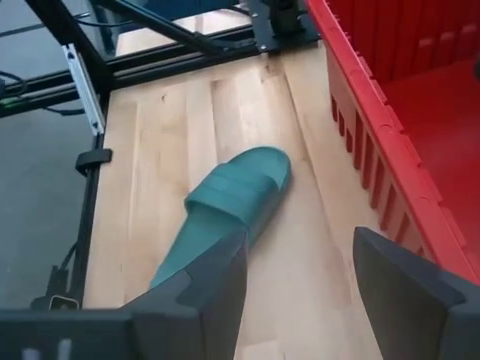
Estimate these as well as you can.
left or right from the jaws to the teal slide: Left.
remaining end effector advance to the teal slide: 10in.
